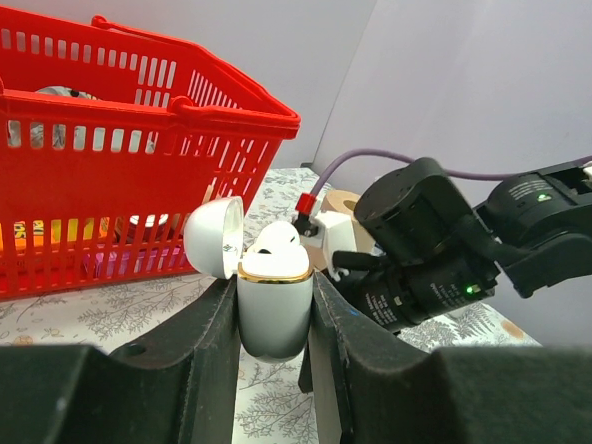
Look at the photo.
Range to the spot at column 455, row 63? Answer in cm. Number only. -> 78
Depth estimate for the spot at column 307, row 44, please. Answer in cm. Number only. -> 83
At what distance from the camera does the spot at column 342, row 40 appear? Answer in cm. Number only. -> 88
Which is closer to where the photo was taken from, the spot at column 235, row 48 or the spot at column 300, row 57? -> spot at column 235, row 48
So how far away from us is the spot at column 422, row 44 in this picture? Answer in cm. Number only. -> 82
